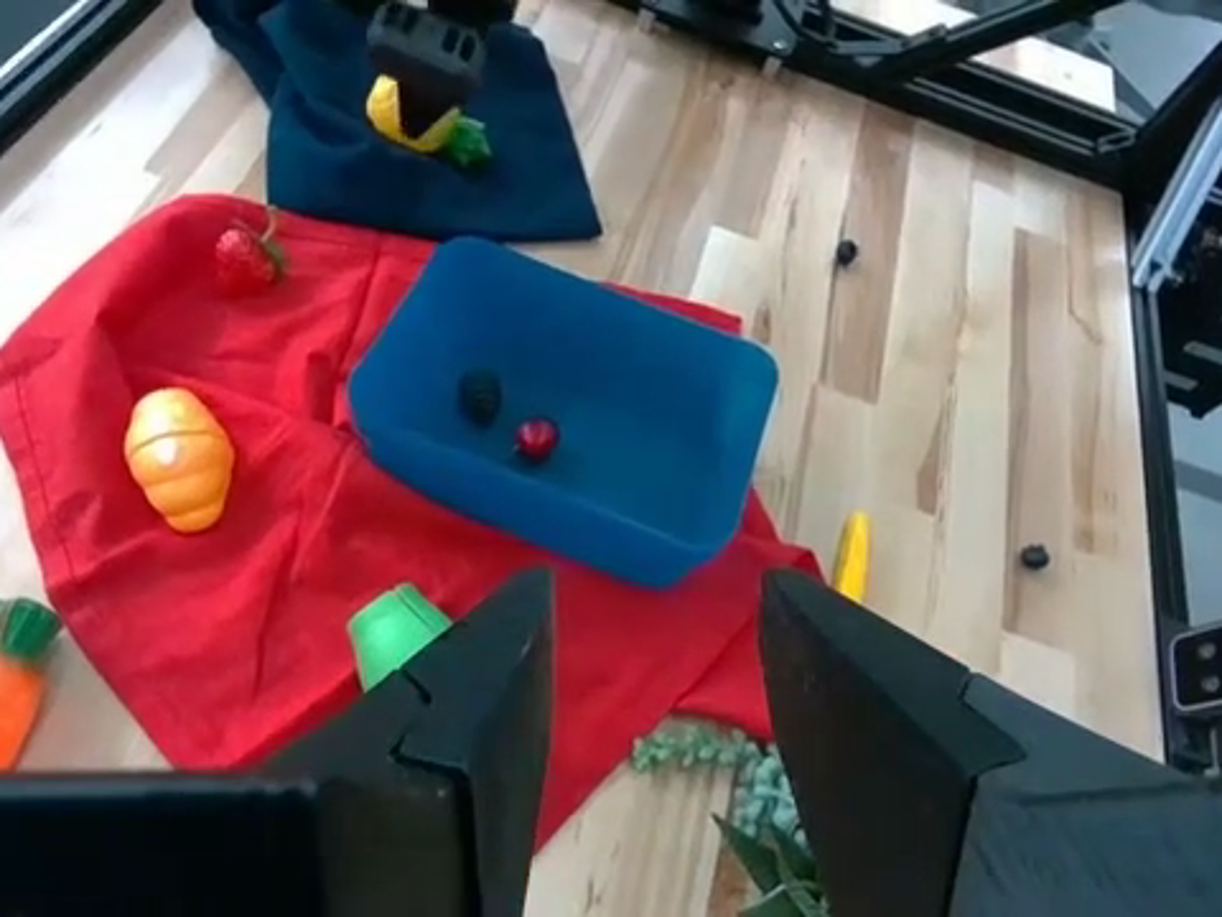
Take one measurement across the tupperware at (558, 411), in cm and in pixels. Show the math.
Physical span ≈ 13.7 cm
Edge pixels: (512, 534), (605, 288)
Span in pixels = √((605 − 512)² + (534 − 288)²) = 263 px
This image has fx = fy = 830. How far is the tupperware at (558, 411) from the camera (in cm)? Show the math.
Depth = focal length × physical span / span in pixels = 830 × 13.7 / 263 = 43.2 cm
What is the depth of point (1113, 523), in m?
0.51
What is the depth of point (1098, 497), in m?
0.52
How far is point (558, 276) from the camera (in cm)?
43.1
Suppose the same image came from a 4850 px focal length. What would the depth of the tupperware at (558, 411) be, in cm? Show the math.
Depth = focal length × physical span / span in pixels = 4850 × 13.7 / 263 = 252.6 cm
